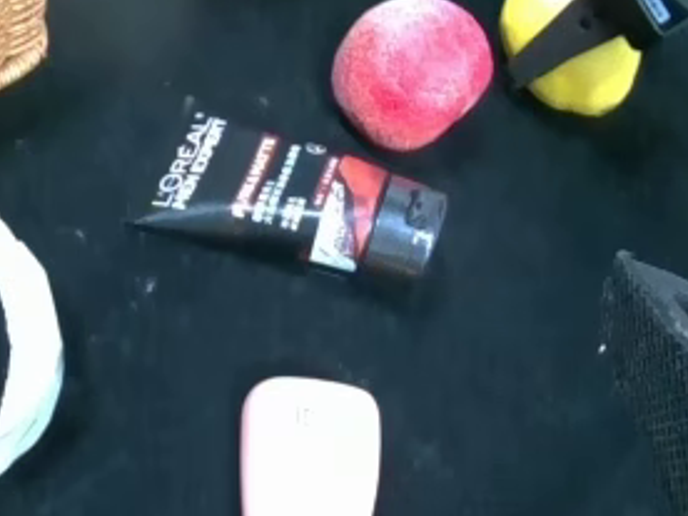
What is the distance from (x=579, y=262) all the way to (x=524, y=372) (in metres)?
0.078

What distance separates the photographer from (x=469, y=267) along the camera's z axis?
0.405 metres

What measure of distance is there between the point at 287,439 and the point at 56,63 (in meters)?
0.201

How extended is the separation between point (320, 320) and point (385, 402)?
45mm

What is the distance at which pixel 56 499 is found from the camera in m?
0.275

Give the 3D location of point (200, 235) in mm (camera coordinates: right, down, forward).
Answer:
(-62, -9, 342)

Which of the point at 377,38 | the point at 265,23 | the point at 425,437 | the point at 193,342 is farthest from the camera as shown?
the point at 265,23

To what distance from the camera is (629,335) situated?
0.118m

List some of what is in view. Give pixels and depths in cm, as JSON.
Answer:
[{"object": "pink bottle", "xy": [307, 499], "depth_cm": 28.6}]

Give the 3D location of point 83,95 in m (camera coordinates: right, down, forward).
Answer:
(-0.118, -0.073, 0.357)

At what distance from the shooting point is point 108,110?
1.179 ft

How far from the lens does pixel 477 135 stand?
0.448 m

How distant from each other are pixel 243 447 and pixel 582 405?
0.583 feet

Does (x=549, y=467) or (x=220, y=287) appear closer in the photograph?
(x=220, y=287)

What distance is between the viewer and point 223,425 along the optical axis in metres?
0.315

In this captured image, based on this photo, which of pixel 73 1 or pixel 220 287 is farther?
pixel 73 1

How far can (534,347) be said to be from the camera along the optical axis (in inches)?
15.67

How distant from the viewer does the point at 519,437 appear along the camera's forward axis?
371 mm
